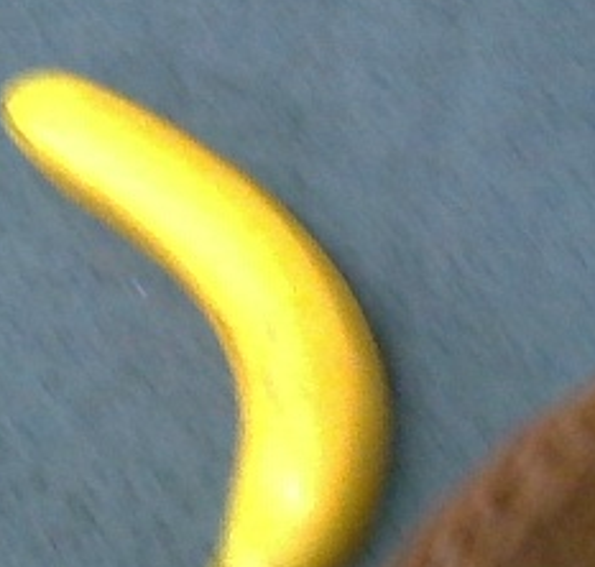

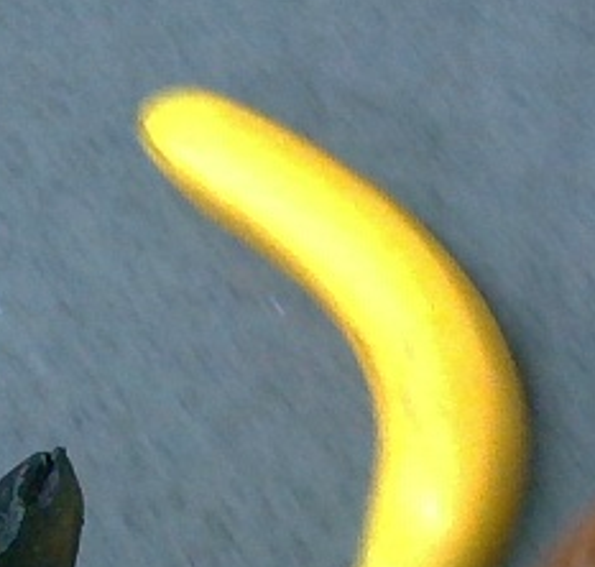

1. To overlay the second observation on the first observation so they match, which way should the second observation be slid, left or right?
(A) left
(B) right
A
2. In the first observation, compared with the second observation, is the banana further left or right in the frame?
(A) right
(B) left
B
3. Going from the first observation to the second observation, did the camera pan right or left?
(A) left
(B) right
A
